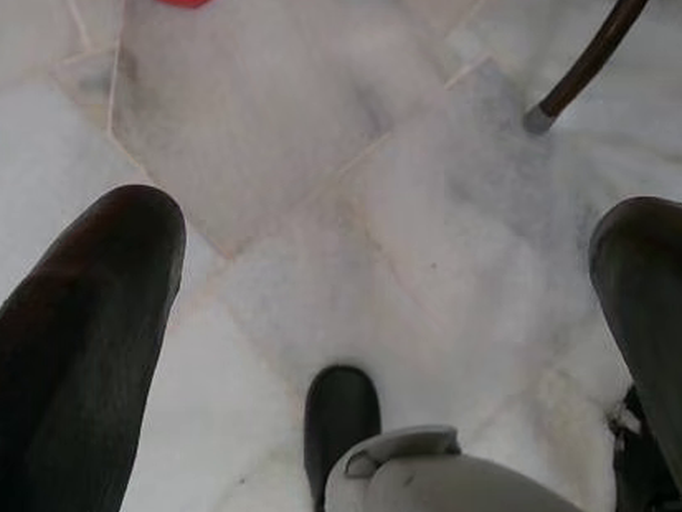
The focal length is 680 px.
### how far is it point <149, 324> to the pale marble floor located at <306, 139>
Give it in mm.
576 mm

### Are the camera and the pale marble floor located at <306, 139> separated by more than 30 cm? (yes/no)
yes

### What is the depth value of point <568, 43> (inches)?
26.3 in

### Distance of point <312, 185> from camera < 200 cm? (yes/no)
yes

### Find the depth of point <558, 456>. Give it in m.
0.650 m

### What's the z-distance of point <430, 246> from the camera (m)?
0.652 m

